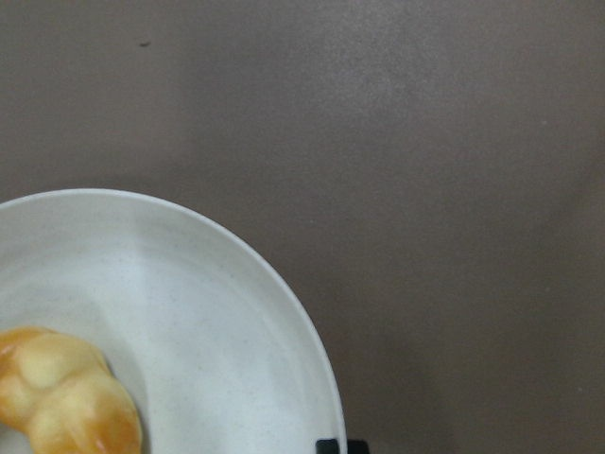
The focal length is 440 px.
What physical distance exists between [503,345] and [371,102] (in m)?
0.105

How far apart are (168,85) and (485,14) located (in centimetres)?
13.1

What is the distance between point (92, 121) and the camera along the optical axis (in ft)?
0.616

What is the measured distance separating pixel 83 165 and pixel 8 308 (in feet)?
0.209

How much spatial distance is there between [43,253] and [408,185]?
0.140 m

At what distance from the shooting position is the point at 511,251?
0.534ft

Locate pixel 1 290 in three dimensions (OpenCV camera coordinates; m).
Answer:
(-0.114, 0.025, 0.164)

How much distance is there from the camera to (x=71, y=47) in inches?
7.54

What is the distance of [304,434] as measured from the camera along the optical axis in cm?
14.8

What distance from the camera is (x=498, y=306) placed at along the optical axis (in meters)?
0.162

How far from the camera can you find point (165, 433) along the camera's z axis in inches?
6.39

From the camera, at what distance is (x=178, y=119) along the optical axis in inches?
7.20

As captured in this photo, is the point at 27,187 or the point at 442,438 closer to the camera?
the point at 442,438

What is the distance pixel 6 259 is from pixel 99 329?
4.2 centimetres

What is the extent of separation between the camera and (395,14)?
17.5 cm

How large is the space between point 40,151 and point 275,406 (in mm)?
147

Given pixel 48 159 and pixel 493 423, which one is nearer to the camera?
pixel 493 423

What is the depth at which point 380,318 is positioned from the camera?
16.7 cm

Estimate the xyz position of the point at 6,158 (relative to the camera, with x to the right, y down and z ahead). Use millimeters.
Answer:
(-131, -30, 192)

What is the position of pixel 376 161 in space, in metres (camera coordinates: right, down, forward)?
(0.029, -0.025, 0.171)

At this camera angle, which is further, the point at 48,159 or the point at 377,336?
the point at 48,159
